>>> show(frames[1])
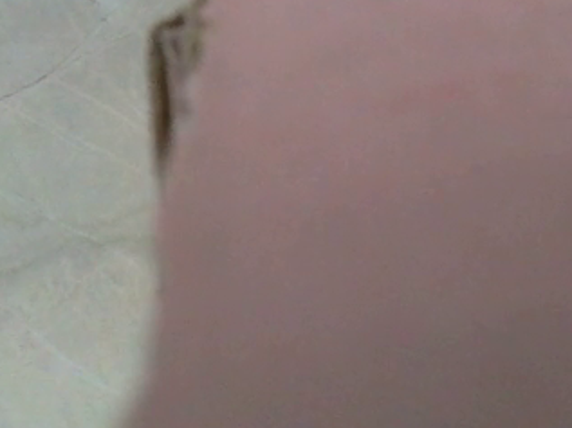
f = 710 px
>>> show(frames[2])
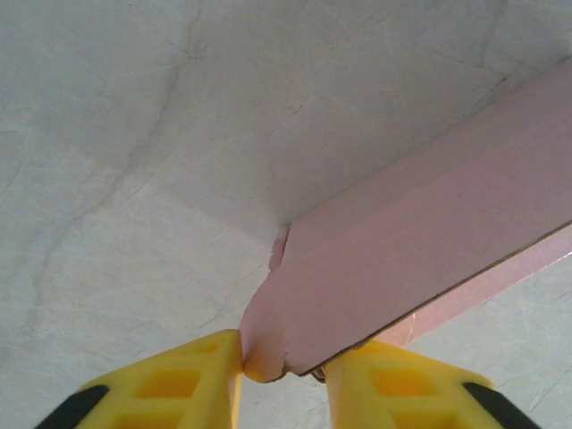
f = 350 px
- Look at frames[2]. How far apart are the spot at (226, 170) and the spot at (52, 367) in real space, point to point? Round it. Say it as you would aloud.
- nineteen centimetres
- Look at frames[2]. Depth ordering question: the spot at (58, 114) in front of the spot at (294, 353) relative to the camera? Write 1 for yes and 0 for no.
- 0
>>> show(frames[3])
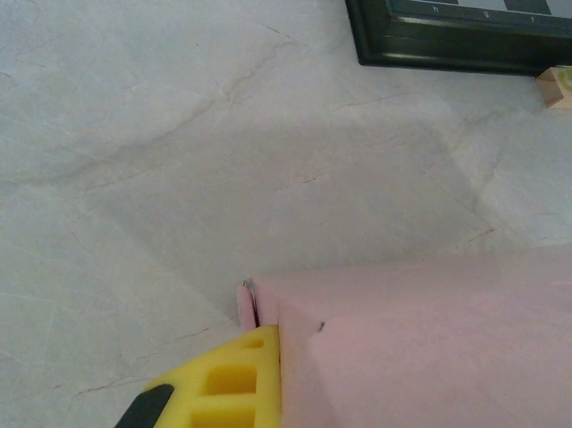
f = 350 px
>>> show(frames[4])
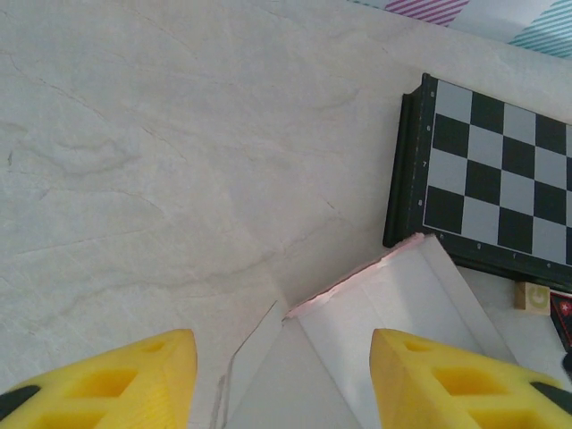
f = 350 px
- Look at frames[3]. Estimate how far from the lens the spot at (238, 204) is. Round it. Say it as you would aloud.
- twenty centimetres
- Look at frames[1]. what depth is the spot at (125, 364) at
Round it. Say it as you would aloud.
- eighteen centimetres
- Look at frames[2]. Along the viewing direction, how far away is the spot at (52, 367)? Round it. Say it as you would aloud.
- twenty-five centimetres
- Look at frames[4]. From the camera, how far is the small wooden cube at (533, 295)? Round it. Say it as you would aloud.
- thirty-six centimetres
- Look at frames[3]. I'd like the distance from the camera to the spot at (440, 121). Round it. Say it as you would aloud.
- twenty-five centimetres
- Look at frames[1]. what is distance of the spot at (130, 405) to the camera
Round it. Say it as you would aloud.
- eighteen centimetres
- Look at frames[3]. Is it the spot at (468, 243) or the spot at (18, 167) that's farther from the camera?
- the spot at (468, 243)
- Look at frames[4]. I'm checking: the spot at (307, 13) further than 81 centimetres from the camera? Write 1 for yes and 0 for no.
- 0
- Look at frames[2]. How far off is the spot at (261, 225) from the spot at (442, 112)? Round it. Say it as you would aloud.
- thirteen centimetres
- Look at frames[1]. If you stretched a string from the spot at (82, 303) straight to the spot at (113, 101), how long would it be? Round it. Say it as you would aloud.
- five centimetres
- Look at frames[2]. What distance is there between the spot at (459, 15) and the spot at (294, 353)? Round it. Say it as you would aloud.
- twenty-two centimetres
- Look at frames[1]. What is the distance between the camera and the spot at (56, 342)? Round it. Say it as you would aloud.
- nineteen centimetres
